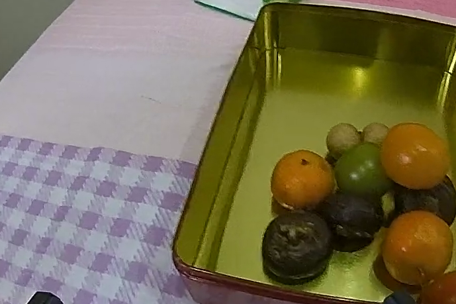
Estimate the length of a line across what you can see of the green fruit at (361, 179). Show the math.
True size ≈ 3.2 cm
Opposite edges: (352, 147), (368, 199)
Size in the image = √((368 - 352)² + (199 - 147)²) = 54 px
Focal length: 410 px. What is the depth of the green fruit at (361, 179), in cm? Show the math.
Distance from the camera = focal length · true size / size in the image = 410 · 3.2 / 54 = 24.3 cm
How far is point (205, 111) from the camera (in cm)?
31.3
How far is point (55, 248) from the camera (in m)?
0.258
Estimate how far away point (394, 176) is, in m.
0.209
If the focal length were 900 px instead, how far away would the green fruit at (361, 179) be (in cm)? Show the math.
Distance from the camera = focal length · true size / size in the image = 900 · 3.2 / 54 = 53.3 cm
